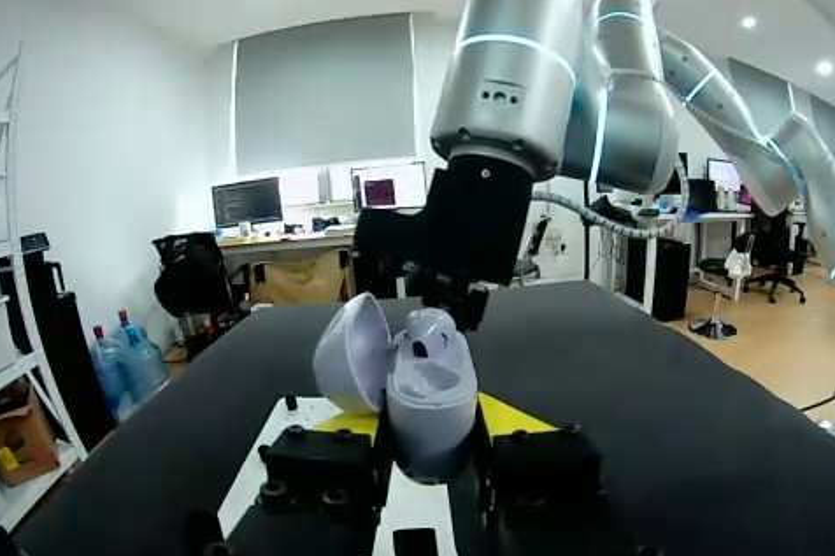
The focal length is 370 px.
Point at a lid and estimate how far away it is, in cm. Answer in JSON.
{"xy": [353, 360], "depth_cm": 9.8}
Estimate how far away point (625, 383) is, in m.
0.324
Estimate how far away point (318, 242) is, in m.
2.194
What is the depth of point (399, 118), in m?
2.745
